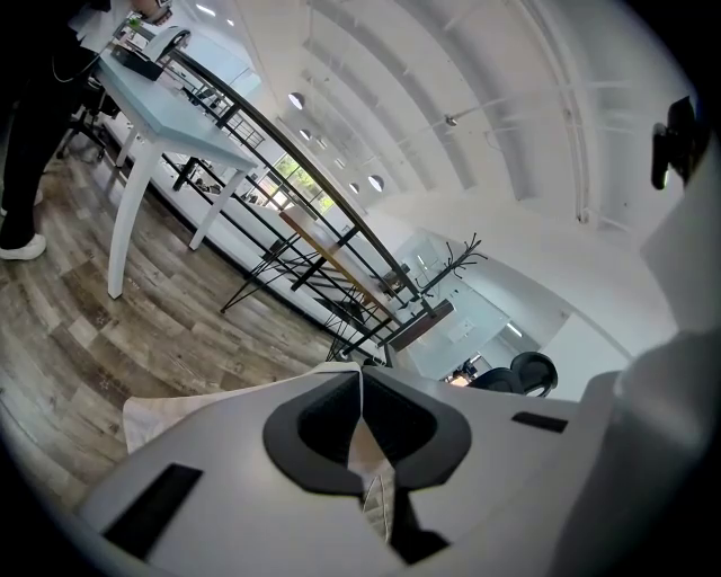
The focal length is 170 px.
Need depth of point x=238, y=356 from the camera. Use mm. 759 mm
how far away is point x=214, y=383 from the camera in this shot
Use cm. 55.8 cm
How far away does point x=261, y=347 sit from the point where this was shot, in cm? 93.5 cm
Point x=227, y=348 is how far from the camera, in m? 0.731 m
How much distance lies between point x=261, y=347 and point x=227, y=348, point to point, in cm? 22.9 cm
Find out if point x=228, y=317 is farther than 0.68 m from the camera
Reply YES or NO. YES
